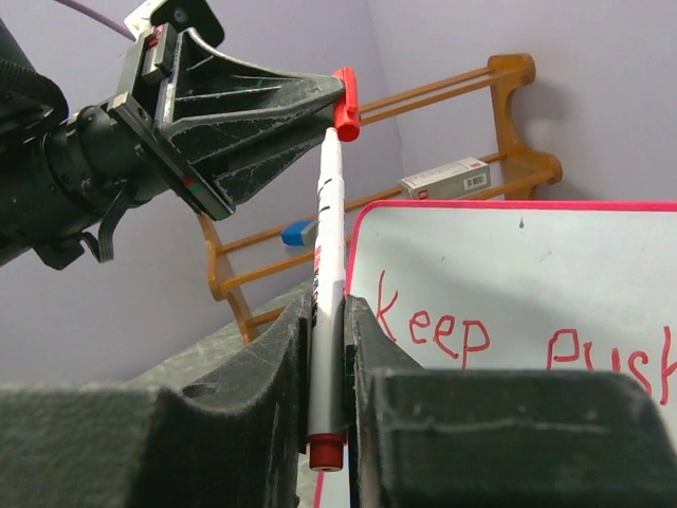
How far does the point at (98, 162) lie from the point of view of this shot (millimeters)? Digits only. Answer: 238
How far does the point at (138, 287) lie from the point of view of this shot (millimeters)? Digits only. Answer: 747
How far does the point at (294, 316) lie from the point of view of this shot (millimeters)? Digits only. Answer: 126
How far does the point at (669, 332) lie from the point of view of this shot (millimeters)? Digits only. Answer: 245
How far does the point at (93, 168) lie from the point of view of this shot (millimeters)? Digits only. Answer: 239
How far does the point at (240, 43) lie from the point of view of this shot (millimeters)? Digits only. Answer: 752
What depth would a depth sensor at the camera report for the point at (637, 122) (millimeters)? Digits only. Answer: 550
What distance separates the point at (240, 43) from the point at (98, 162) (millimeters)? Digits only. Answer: 595
